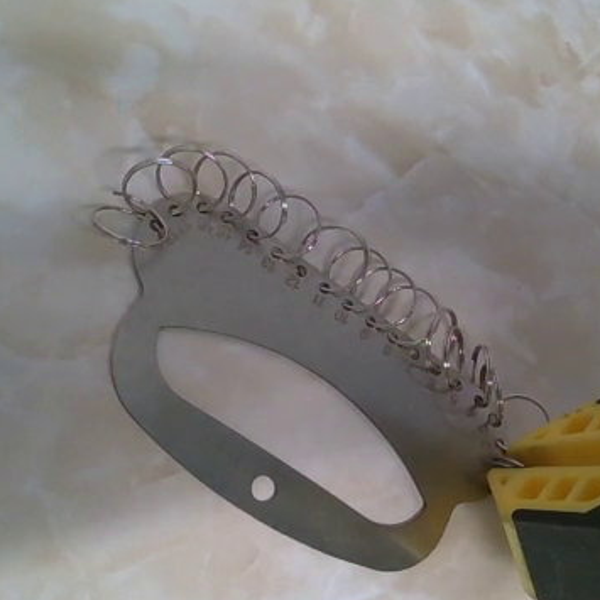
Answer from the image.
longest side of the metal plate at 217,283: 12.7 cm
